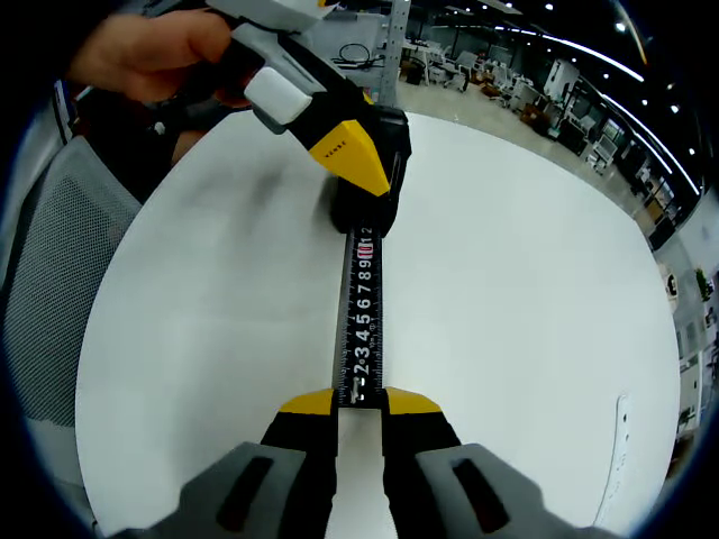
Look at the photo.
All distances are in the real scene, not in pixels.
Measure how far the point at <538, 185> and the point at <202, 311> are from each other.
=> Just about 429 millimeters.
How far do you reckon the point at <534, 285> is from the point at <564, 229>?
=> I get 139 millimeters.
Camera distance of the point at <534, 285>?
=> The camera is 175 millimeters from the point at <534, 285>.
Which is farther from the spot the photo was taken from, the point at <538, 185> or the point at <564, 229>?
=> I'd go with the point at <538, 185>.
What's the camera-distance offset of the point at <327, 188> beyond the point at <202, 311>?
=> Close to 68 millimeters.
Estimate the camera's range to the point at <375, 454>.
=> 107 millimeters.
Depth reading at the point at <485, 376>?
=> Close to 134 millimeters.
